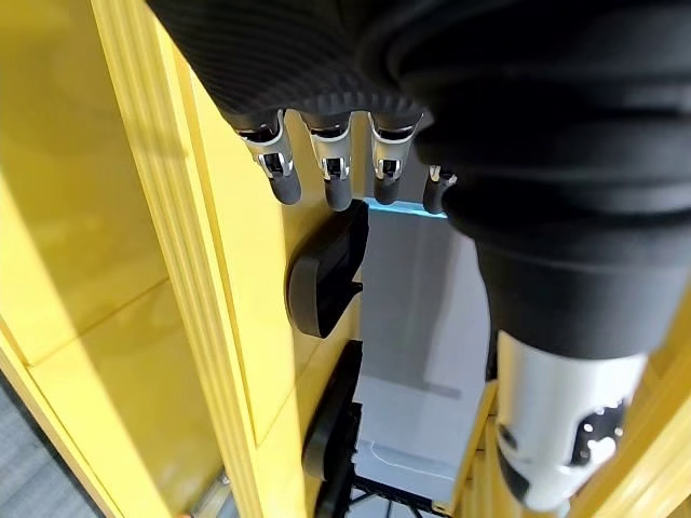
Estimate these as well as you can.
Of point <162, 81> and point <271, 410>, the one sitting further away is point <271, 410>.
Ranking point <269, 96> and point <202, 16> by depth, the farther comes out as point <269, 96>.
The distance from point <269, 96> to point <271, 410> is 37 centimetres.
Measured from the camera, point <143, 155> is 20 centimetres away.
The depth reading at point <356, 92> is 8 centimetres.
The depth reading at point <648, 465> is 21 centimetres.
